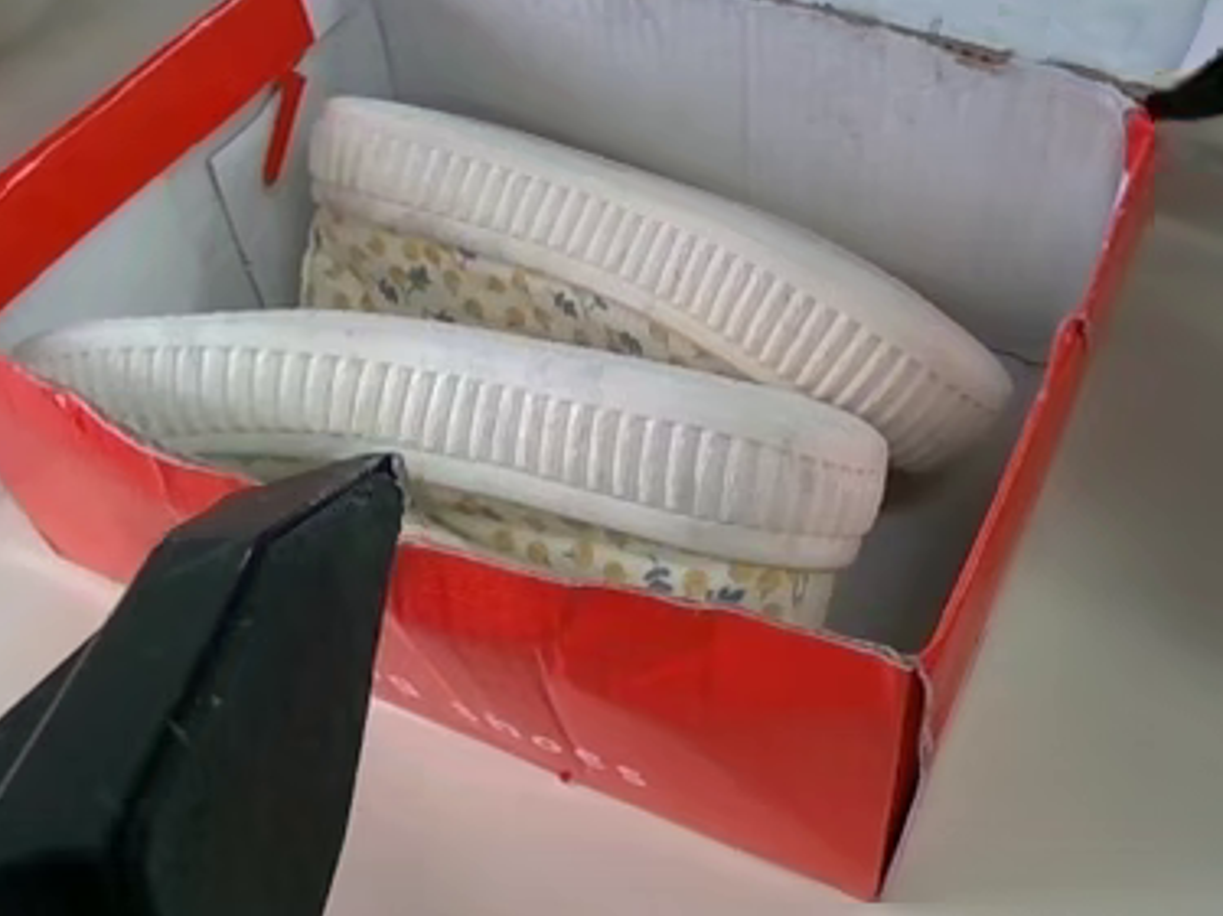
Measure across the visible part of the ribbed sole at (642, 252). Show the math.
Physical size ≈ 14.9 cm
Edge pixels: (327, 110), (996, 412)
Apparent size = √((996 − 327)² + (412 − 110)²) = 734 px
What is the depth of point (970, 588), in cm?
18.9
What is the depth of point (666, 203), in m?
0.24
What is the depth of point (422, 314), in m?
0.26
